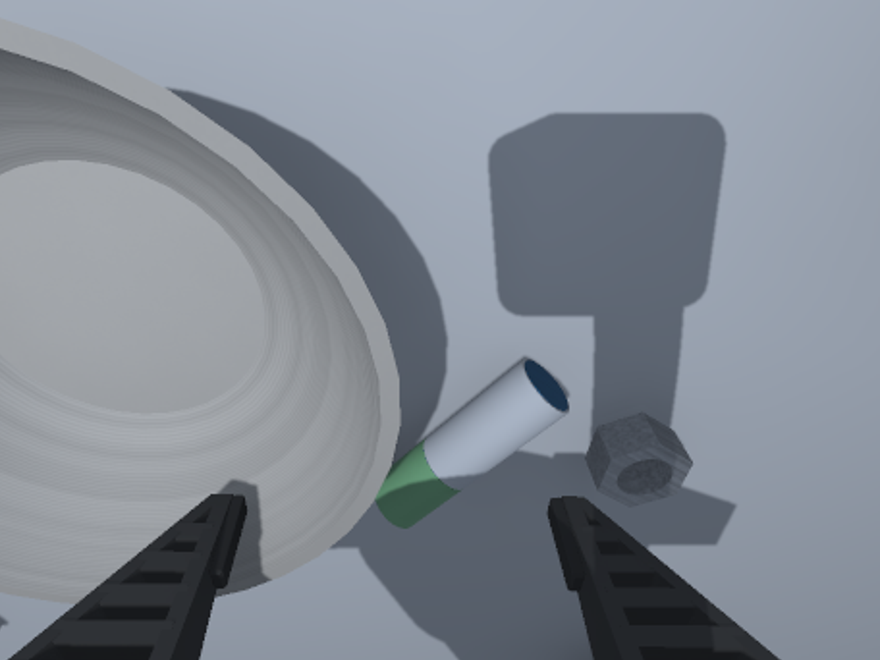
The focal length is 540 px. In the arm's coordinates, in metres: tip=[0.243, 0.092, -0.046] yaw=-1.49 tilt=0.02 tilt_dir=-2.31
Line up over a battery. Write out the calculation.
Battery: at (471, 442)
Going straight down, the gripper lands at: (395, 420)
Error right in the image: about 0.017 m
Error up in the image: about 0.007 m, after correcting for the viewing angle (in raw pixels, the point is below the landing spot)
Image right, in the arm's axes = (cos(yaw), sin(yaw)) = (cos(-1.49), sin(-1.49)) = (0.081, -0.997)
Image up, in the arm's axes = (-sin(yaw), cos(yaw)) = (0.997, 0.081)
Move = error right * image right + error up * image up = 0.017 * (0.081, -0.997) + 0.007 * (0.997, 0.081) = (0.008, -0.016) m
New position = tip + move = (0.243, 0.092) + (0.008, -0.016) = (0.251, 0.076) m
Length of the move = sqrt(0.008^2 + (-0.016)^2) = 0.018 m
Lined up before moving (within 0.02 m)? 0.018 < 0.02, so yes
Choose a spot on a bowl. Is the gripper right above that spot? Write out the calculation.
Bowl: at (49, 309)
Going straight down, the gripper lands at: (395, 420)
Error right in the image: about -0.068 m
Error up in the image: about 0.036 m
Image right, in the arm's axes = (cos(yaw), sin(yaw)) = (cos(-1.49), sin(-1.49)) = (0.081, -0.997)
Image up, in the arm's axes = (-sin(yaw), cos(yaw)) = (0.997, 0.081)
Move = error right * image right + error up * image up = -0.068 * (0.081, -0.997) + 0.036 * (0.997, 0.081) = (0.030, 0.071) m
New position = tip + move = (0.243, 0.092) + (0.030, 0.071) = (0.273, 0.163) m
Length of the move = sqrt(0.030^2 + 0.071^2) = 0.077 m
Lined up (within 0.02 m)? 0.077 >= 0.02, so no
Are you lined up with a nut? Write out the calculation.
Nut: at (632, 446)
Going straight down, the gripper lands at: (395, 420)
Error right in the image: about 0.054 m
Error up in the image: about 0.001 m
Image right, in the arm's axes = (cos(yaw), sin(yaw)) = (cos(-1.49), sin(-1.49)) = (0.081, -0.997)
Image up, in the arm's axes = (-sin(yaw), cos(yaw)) = (0.997, 0.081)
Move = error right * image right + error up * image up = 0.054 * (0.081, -0.997) + 0.001 * (0.997, 0.081) = (0.005, -0.054) m
New position = tip + move = (0.243, 0.092) + (0.005, -0.054) = (0.248, 0.038) m
Length of the move = sqrt(0.005^2 + (-0.054)^2) = 0.054 m
Lined up (within 0.02 m)? 0.054 >= 0.02, so no
